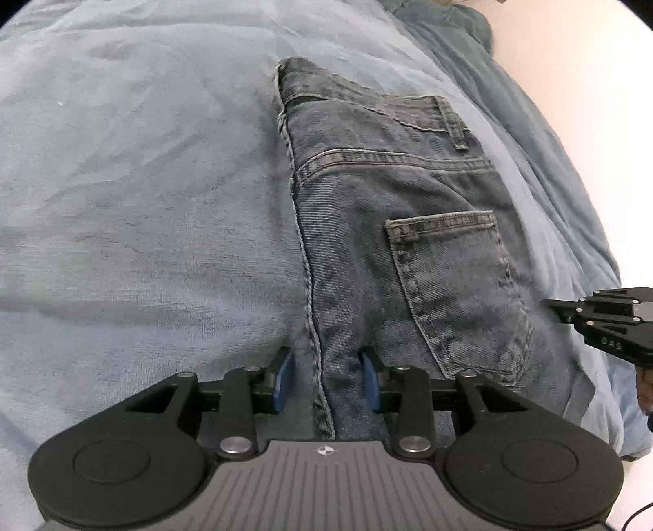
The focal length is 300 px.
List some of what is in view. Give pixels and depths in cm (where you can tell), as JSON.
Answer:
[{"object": "pale blue blanket", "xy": [135, 213], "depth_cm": 12.6}, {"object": "back pocket", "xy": [453, 286]}, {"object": "folded jeans", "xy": [380, 229]}]

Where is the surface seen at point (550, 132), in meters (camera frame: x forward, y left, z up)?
(0.637, -0.665, 0.441)

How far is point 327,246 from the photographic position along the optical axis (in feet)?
0.49

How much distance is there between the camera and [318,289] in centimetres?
14.4

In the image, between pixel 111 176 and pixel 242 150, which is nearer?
pixel 111 176

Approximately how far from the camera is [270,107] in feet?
0.61

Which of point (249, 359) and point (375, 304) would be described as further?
point (375, 304)

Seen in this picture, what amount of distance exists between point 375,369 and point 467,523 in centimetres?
7.3

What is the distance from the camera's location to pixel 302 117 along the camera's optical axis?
17.0 centimetres

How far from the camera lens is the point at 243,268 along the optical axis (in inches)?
5.57

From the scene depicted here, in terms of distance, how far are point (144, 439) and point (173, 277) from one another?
0.09 m

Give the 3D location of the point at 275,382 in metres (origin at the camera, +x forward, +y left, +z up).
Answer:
(0.093, 0.017, -0.033)

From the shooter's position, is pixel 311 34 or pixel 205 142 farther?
pixel 311 34

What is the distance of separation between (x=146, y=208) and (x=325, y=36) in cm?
29.6

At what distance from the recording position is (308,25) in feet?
0.89

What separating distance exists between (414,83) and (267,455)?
1.174ft

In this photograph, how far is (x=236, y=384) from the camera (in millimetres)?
84

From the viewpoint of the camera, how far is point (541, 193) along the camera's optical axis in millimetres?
538
